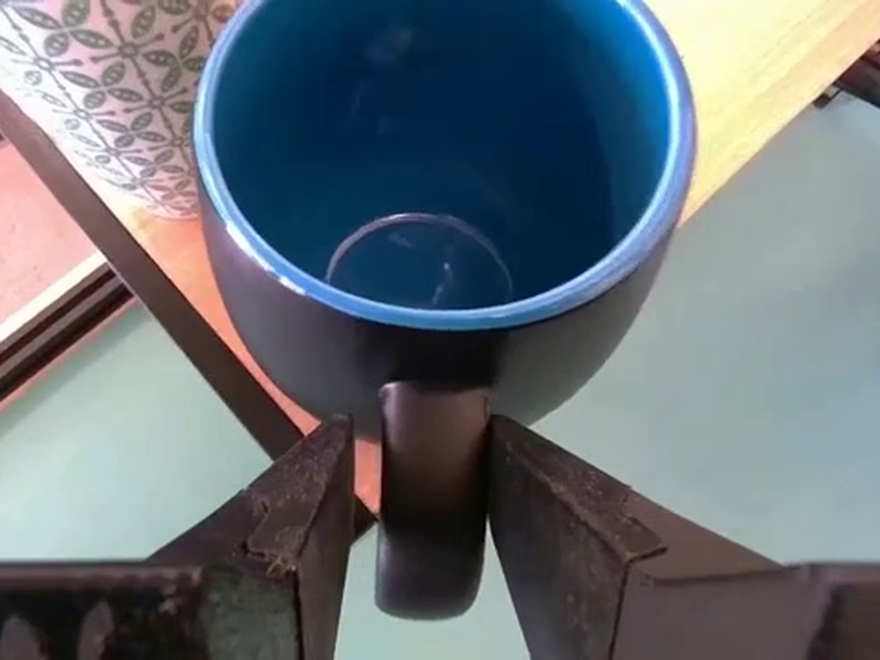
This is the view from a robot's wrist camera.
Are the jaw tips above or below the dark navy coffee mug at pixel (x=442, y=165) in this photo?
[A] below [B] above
A
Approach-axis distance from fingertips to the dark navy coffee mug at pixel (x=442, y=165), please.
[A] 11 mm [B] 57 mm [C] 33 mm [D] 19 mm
B
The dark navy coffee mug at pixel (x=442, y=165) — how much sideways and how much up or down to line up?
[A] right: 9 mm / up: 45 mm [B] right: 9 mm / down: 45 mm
A
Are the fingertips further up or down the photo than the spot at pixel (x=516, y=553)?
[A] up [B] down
A
